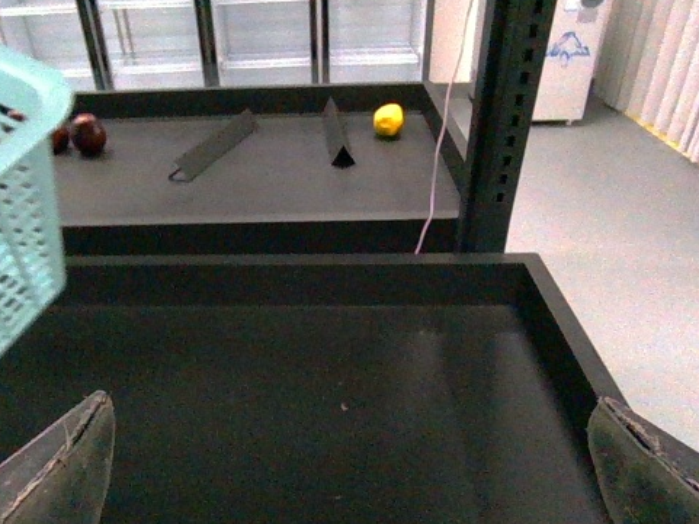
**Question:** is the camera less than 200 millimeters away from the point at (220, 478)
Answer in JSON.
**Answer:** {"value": false}

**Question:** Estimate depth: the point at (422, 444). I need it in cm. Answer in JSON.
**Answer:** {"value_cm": 61.0}

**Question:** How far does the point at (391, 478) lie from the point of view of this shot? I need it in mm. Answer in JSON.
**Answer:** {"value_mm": 572}

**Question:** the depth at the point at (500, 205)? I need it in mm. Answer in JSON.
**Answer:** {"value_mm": 780}

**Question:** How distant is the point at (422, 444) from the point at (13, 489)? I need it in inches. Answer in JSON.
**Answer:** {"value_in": 22.7}

